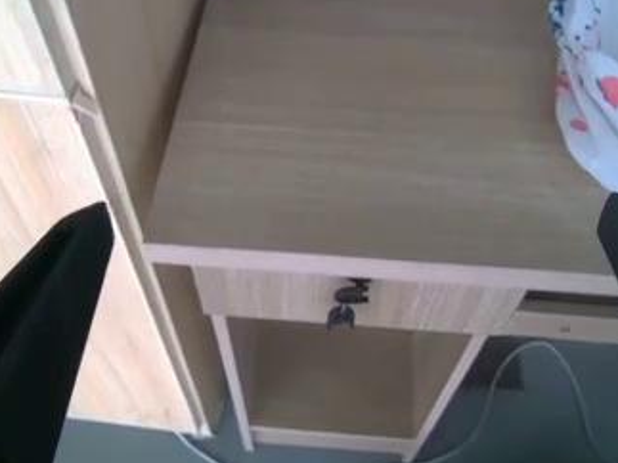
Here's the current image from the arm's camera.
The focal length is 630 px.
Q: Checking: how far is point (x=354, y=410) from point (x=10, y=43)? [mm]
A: 780 mm
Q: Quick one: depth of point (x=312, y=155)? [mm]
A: 538 mm
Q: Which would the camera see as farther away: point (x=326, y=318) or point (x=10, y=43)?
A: point (x=326, y=318)
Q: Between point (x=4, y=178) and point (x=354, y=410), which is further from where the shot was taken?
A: point (x=354, y=410)
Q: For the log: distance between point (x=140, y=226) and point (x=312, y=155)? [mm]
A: 159 mm
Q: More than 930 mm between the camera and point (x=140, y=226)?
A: no
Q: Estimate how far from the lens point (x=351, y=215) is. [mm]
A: 503 mm
